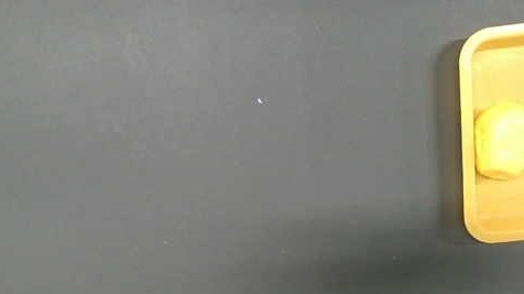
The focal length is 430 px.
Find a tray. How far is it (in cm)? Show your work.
Location: (520, 63)
Endpoints: (518, 24), (518, 239)
Size in the image = 239 - 24 = 215 px
Physical size ~ 26.2 cm
Distance = focal length * physical size / size in the image = 430 * 26.2 / 215 = 52.4 cm
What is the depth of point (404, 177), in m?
0.553
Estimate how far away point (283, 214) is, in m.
0.566
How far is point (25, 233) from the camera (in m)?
0.583
